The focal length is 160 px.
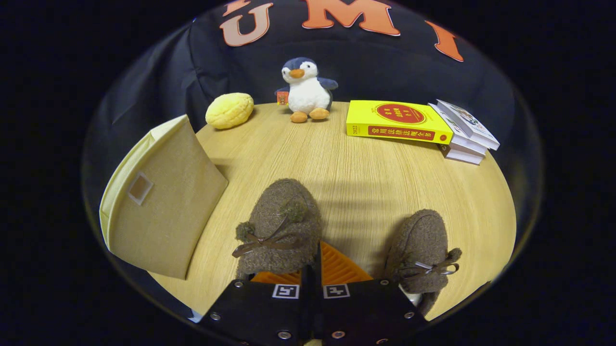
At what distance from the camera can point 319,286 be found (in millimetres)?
70

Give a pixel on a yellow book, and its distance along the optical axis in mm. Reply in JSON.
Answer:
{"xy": [397, 121], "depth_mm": 302}

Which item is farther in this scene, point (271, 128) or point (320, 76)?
point (320, 76)

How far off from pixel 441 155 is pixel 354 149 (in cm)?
22.8

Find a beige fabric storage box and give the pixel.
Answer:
(160, 211)

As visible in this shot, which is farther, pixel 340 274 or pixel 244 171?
pixel 244 171

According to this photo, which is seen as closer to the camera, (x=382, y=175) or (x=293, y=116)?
(x=382, y=175)

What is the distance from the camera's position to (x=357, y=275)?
8.3 cm

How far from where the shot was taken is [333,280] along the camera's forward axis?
79mm

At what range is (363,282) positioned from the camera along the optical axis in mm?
67

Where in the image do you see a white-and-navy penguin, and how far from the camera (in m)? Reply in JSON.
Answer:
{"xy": [307, 90], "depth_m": 0.362}

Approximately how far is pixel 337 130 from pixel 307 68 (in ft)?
0.70

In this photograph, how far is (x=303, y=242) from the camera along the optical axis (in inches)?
4.53

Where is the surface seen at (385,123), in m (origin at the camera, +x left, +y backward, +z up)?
(-0.162, -0.305, 0.144)

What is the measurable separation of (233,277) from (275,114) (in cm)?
52.8

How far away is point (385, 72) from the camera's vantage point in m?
0.41

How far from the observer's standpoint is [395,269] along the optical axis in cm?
11.8

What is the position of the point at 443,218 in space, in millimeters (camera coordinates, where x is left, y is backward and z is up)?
(-222, -192, -76)

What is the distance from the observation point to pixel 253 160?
0.33 meters

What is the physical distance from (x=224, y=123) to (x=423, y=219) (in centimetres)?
55.0
